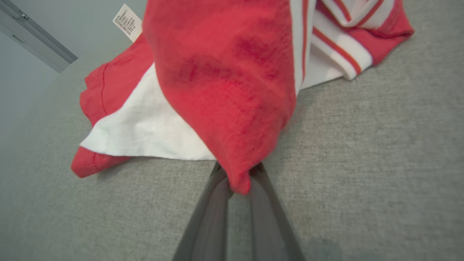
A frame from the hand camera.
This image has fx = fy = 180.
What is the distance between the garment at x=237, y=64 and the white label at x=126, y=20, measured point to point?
The actual distance between the garment at x=237, y=64 and the white label at x=126, y=20 is close to 0.201 metres.

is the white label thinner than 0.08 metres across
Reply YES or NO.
YES

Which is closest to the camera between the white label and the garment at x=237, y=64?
When the white label and the garment at x=237, y=64 are compared by distance to the camera, the closer is the garment.

